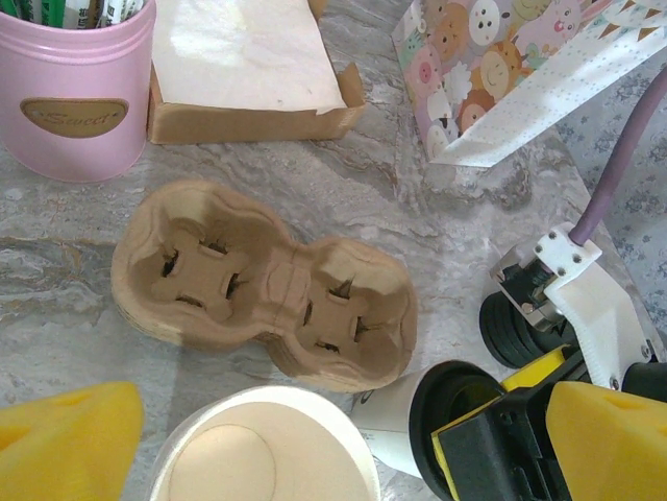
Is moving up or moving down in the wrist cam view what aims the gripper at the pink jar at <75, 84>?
Head up to aim at the pink jar at <75, 84>.

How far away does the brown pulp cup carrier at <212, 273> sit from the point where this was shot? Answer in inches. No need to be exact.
12 inches from the camera.

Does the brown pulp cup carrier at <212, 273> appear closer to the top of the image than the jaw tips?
Yes.

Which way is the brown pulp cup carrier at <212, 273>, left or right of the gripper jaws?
For the brown pulp cup carrier at <212, 273>, it's left.

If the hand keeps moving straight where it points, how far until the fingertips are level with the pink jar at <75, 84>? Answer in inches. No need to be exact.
7 inches or so.

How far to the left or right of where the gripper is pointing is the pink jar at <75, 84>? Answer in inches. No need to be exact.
About 6 inches left, I think.

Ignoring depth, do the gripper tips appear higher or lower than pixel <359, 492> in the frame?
In the frame, the gripper tips appear higher than pixel <359, 492>.

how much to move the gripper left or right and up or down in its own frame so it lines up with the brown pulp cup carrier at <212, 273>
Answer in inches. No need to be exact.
The alignment correction needed for the brown pulp cup carrier at <212, 273> in the gripper's own frame is 4 inches left and 3 inches down.

